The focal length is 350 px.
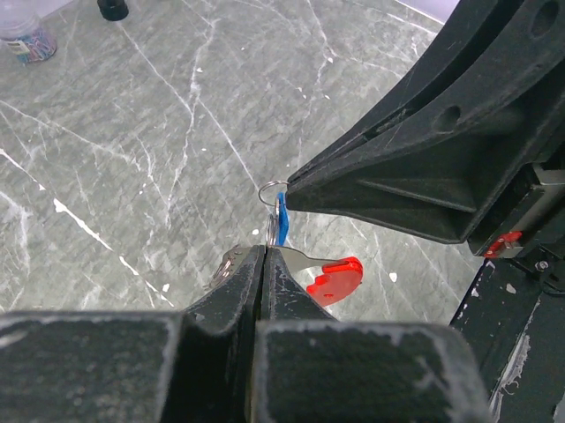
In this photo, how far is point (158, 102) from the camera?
468 millimetres

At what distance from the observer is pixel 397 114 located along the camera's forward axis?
0.130 m

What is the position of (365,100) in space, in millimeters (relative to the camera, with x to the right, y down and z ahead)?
(117, -159, 485)

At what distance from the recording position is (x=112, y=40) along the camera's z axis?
0.516 m

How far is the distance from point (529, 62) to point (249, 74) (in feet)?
1.495

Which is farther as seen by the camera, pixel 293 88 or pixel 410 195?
pixel 293 88

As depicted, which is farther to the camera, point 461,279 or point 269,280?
point 461,279

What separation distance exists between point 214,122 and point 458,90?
388 mm

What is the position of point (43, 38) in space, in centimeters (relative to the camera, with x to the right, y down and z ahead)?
(-33.2, -24.5, 47.6)

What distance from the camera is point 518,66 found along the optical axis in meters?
0.088

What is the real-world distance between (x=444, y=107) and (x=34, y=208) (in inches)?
17.31

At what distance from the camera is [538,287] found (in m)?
0.375

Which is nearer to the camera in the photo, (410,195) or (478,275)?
(410,195)

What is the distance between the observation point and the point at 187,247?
38.1 centimetres

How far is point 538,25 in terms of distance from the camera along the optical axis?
0.282 feet

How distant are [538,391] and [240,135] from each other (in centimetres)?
42.4

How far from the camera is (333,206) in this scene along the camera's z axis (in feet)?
0.519
